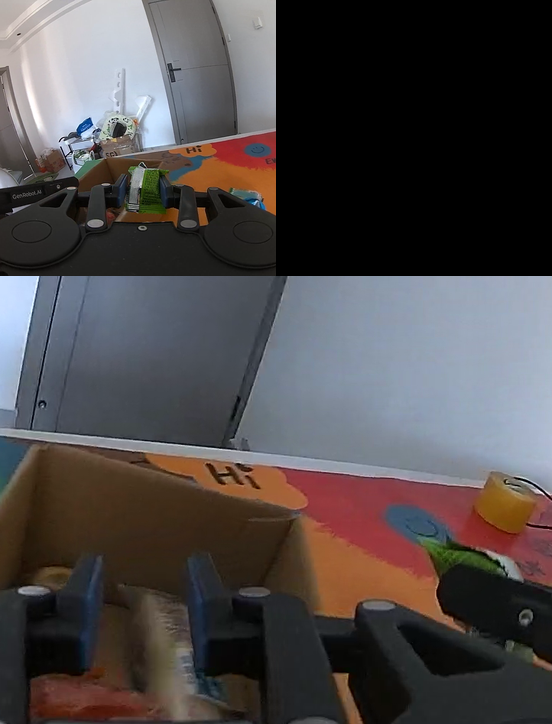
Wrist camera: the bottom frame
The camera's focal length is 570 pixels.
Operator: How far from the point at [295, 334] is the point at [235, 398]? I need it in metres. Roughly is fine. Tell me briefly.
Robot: ~0.4 m
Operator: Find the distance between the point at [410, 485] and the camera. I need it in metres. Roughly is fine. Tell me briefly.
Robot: Close to 0.7 m.
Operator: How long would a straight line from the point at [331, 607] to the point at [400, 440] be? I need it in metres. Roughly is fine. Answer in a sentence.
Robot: The distance is about 1.1 m.
